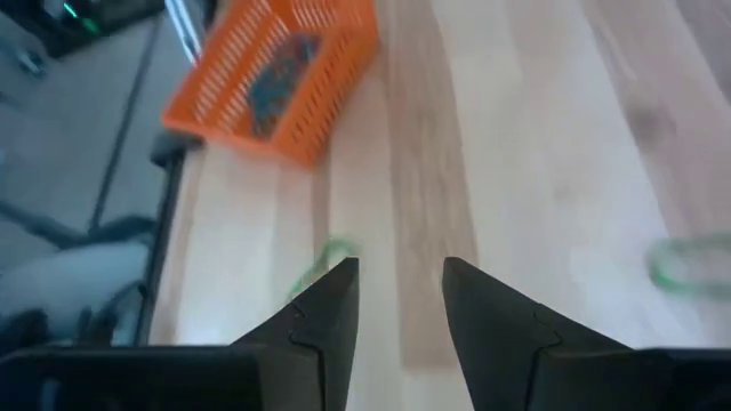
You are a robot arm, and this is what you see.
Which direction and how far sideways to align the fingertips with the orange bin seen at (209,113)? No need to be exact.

Left 13 centimetres

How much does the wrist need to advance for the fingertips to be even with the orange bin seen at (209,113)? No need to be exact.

20 centimetres

